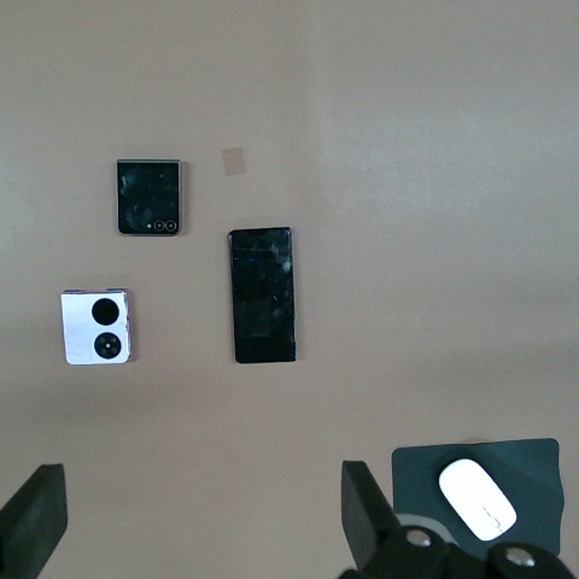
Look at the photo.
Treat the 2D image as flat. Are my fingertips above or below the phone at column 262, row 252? The fingertips appear below the phone at column 262, row 252 in the 2D image.
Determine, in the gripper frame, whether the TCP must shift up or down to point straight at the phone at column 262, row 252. It's up.
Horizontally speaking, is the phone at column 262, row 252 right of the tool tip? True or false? true
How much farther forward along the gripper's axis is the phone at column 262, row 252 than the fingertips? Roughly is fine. 38 cm along the approach axis.
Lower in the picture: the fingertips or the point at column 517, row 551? The point at column 517, row 551 is lower in the picture.
